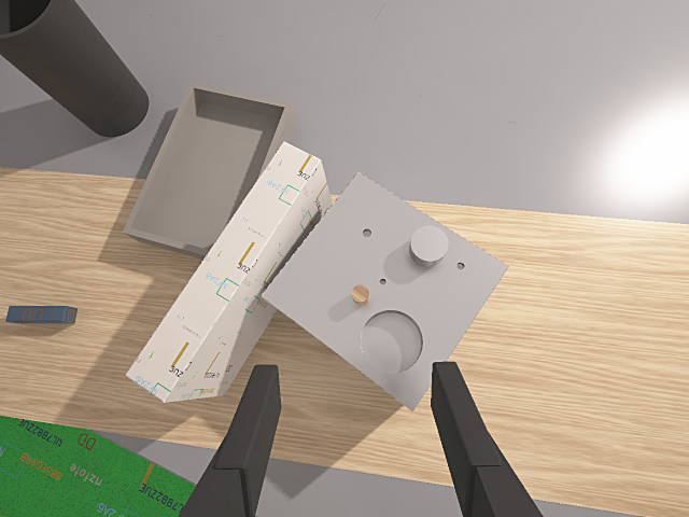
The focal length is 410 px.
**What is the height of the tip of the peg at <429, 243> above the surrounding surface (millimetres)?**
Roughly 14 millimeters

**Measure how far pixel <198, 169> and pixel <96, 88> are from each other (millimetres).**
Roughly 101 millimeters

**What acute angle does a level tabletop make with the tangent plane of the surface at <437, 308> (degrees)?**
Roughly 0°

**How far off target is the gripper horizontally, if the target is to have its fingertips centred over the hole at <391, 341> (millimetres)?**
Roughly 29 millimeters

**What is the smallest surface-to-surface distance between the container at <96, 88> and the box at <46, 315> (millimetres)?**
Roughly 167 millimeters

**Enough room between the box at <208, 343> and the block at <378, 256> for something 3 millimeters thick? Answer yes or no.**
Yes

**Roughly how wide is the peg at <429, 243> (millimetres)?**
Roughly 23 millimeters

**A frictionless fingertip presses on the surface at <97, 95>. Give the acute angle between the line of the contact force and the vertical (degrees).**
Roughly 89°

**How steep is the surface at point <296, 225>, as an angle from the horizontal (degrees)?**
Roughly 90°

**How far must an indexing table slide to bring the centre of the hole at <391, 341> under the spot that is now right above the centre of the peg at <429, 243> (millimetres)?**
Roughly 64 millimeters

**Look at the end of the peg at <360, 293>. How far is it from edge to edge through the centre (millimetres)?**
Roughly 11 millimeters

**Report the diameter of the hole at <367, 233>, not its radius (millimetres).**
Roughly 6 millimeters

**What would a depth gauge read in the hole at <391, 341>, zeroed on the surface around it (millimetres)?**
Roughly 11 millimeters

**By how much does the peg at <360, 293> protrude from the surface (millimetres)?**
Roughly 13 millimeters

